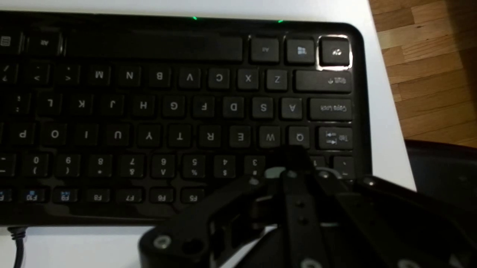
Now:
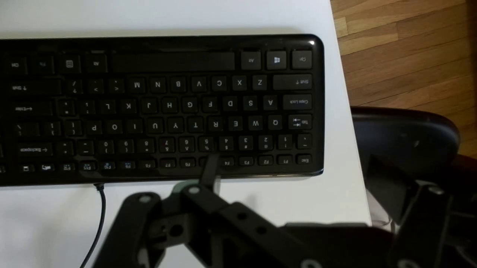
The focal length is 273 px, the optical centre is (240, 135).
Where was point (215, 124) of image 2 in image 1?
[210, 136]
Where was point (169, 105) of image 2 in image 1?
[143, 105]
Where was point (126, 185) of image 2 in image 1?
[63, 232]
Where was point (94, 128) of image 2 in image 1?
[22, 134]
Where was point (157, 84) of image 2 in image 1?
[129, 75]
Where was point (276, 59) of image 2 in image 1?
[300, 50]
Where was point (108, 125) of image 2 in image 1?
[45, 131]
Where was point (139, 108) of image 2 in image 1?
[96, 108]
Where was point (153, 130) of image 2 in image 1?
[114, 142]
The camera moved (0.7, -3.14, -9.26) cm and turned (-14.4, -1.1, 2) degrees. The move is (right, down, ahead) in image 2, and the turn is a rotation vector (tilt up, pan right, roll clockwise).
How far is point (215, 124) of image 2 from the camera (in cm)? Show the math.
In image 1: (210, 136)
Lens distortion: small
Without the rotation = (210, 136) rotated by (14.4, 1.1, -2) degrees = (213, 67)
Parallax in y = 67 - 124 = -57 px
Pixels from centre = 67 - 135 = -68 px
Depth = (focal length * move down - pixels from centre * move ahead) / parallax = (273 * (-3.14) - (-68) * (-9.26)) / (-57) = (-857.22 - 629.68) / (-57) = -1486.9 / (-57) = 26.1 cm
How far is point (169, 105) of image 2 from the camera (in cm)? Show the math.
In image 1: (143, 105)
Lens distortion: small
Without the rotation = (143, 105) rotated by (14.4, 1.1, -2) degrees = (141, 36)
Parallax in y = 36 - 105 = -69 px
Pixels from centre = 36 - 135 = -99 px
Depth = (focal length * move down - pixels from centre * move ahead) / parallax = (273 * (-3.14) - (-99) * (-9.26)) / (-69) = (-857.22 - 916.74) / (-69) = -1773.96 / (-69) = 25.7 cm
